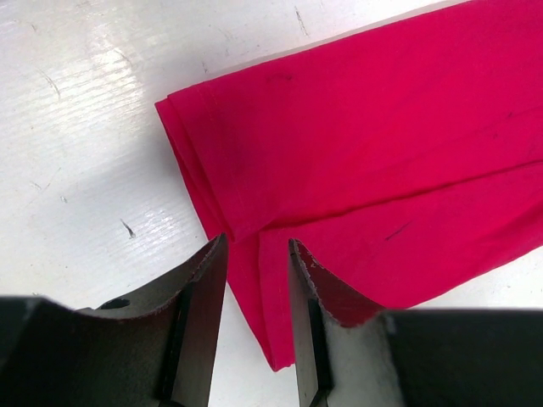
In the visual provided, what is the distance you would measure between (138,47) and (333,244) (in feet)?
0.589

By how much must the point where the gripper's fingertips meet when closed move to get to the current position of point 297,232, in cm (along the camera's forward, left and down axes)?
(8.6, -2.5, 0.1)

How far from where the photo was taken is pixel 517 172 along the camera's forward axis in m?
0.281

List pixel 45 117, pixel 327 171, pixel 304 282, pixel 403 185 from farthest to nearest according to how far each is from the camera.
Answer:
pixel 403 185 → pixel 327 171 → pixel 45 117 → pixel 304 282

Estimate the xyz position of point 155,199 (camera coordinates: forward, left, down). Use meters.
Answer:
(0.206, 0.071, -0.004)

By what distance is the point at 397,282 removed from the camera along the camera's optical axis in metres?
0.281

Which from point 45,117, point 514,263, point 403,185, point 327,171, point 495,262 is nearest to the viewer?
point 45,117

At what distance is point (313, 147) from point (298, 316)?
0.142 m

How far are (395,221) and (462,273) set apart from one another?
0.095 metres

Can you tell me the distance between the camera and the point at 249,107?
7.72 inches

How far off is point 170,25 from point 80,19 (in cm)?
4.4

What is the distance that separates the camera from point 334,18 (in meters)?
0.200

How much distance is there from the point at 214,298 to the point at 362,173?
0.158 meters

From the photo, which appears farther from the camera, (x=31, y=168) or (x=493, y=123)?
(x=493, y=123)

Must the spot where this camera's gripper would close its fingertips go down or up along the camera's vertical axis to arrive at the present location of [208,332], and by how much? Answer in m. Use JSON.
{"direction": "down", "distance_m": 0.023}

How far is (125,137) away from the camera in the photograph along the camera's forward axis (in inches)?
7.45

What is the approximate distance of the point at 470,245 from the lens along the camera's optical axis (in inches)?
11.41

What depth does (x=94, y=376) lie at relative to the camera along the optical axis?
4.6 cm

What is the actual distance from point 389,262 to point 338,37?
6.85 inches

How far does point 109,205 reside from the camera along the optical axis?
0.199m

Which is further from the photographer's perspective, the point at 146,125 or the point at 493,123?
the point at 493,123

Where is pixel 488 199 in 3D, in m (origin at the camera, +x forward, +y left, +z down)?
(0.281, -0.186, -0.005)

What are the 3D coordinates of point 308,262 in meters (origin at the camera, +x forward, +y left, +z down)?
(0.111, -0.013, 0.019)

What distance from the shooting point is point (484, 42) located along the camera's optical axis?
0.231m

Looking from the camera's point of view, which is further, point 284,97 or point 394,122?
point 394,122

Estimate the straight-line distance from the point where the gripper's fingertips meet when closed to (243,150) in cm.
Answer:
7.6

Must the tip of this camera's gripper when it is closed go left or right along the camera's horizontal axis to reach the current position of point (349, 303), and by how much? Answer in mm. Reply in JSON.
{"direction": "right", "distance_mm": 24}
